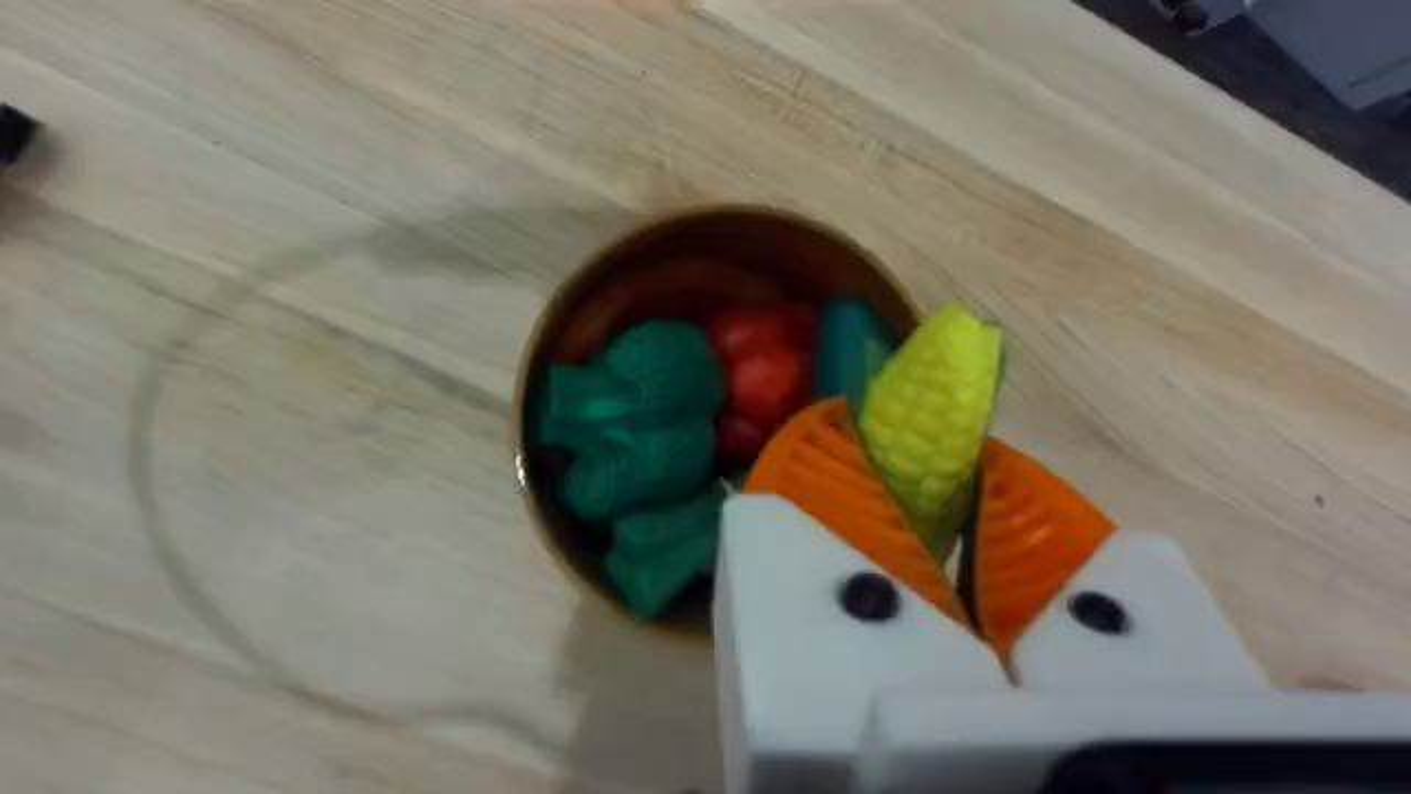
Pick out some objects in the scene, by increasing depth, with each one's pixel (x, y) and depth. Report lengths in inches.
teal toy vegetable: [636, 422], 9.6 in
teal toy vegetable: [655, 554], 9.8 in
teal toy vegetable: [854, 345], 10.4 in
brown bowl: [695, 265], 11.0 in

